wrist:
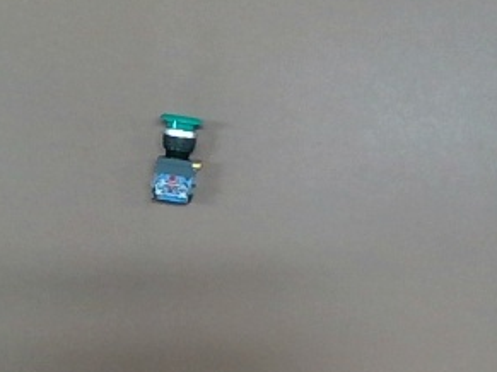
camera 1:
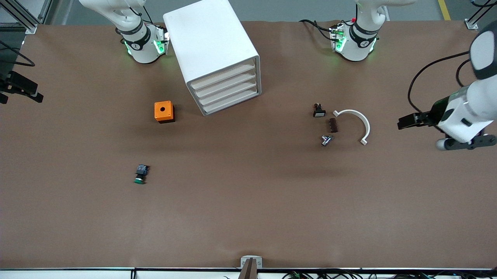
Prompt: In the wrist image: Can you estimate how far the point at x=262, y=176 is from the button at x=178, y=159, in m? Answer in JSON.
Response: {"result_m": 0.078}

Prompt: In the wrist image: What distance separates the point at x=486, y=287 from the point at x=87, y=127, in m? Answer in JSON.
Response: {"result_m": 0.402}

